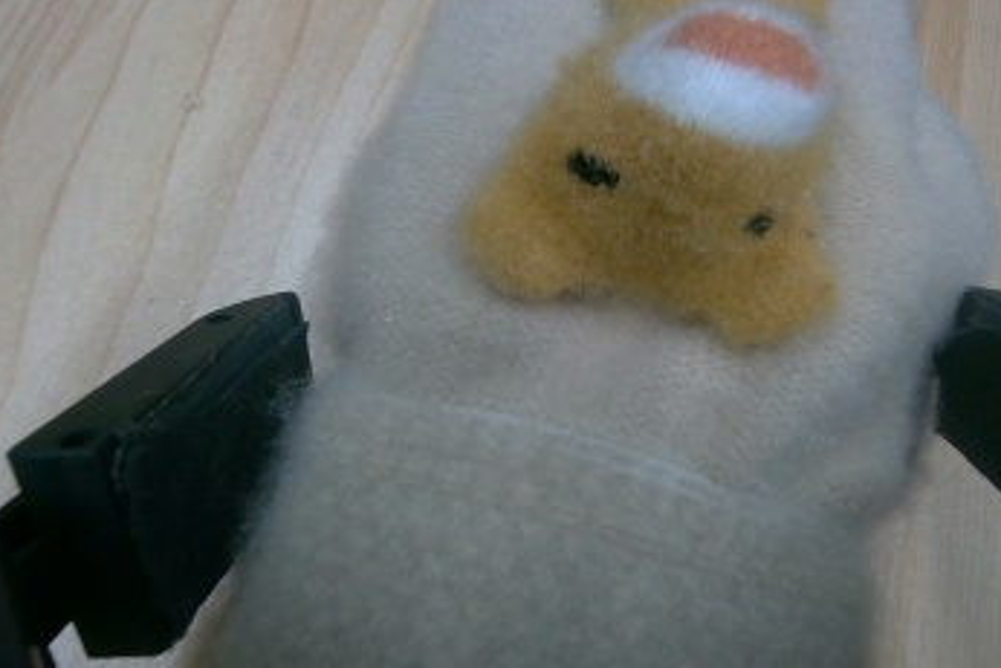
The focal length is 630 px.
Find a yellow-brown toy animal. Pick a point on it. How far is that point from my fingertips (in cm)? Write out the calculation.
Where the fingertips would meet: pixel (637, 332), depth ≈ 11.2 cm
Yellow-brown toy animal: pixel (646, 200), depth ≈ 6.3 cm
Ahead = object depth - fingertip depth = 6.3 - 11.2 = -4.9 cm
Right of the fingertips ≈ -0.3 cm
Down from the fingertips ≈ -1.4 cm
Straight-line distance = √(ahead² + right² + down²) = √((-4.9)² + (-0.3)² + (-1.4)²) = 5.1 cm
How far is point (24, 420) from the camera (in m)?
0.097
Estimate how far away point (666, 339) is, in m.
0.068
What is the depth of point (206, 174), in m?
0.115
